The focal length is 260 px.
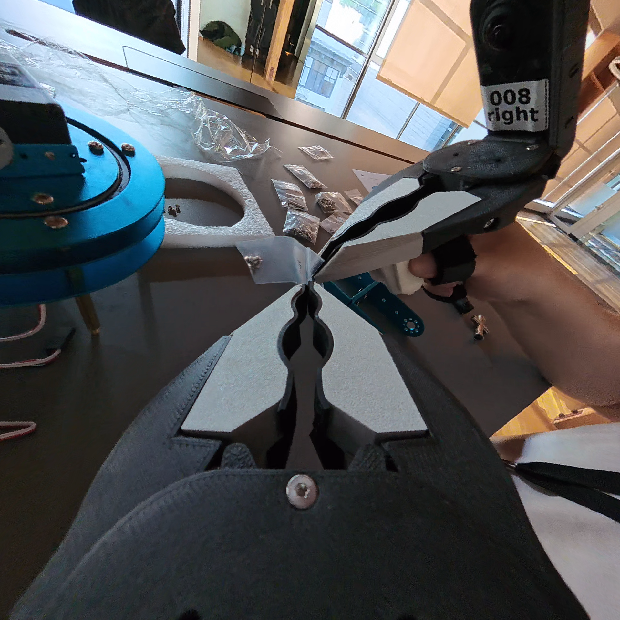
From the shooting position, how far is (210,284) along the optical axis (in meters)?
0.203

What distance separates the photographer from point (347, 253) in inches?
5.94

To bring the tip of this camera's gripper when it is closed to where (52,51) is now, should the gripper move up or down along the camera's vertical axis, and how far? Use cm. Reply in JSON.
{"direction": "up", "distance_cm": 29.0}

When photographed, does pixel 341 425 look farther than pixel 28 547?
No

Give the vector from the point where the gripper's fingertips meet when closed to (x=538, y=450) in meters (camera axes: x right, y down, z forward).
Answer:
(0.202, 0.138, 0.076)

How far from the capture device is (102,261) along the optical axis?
0.377 feet

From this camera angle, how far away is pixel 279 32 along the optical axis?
309.4 centimetres

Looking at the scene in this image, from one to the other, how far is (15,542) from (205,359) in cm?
10.2

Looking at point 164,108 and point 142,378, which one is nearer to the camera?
point 142,378

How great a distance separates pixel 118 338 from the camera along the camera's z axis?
0.502 feet

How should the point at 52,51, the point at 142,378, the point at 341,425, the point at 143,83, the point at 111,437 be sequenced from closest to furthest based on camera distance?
the point at 341,425 < the point at 111,437 < the point at 142,378 < the point at 52,51 < the point at 143,83

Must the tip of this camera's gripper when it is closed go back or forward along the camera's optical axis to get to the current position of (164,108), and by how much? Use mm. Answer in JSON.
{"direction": "forward", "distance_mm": 178}

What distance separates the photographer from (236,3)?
9.753ft

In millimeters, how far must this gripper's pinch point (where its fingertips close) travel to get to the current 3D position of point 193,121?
351

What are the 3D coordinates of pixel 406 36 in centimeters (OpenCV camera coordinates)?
(114.2, -324.6, 308.2)

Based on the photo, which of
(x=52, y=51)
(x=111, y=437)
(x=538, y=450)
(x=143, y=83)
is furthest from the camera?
(x=143, y=83)

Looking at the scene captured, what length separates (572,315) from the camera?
0.712 feet

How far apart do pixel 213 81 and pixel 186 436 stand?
2.098 feet

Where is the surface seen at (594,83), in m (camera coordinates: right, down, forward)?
(4.899, -3.888, 4.471)

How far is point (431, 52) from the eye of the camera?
334.4 centimetres

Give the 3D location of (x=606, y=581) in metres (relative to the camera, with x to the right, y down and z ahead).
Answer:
(0.152, 0.139, 0.133)

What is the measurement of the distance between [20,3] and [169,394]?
641 mm

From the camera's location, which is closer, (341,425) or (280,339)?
(341,425)

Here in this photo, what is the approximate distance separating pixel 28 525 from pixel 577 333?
14.39 inches

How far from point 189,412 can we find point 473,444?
0.234 feet

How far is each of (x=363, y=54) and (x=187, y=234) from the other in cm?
441.9

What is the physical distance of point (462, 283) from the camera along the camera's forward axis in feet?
0.710
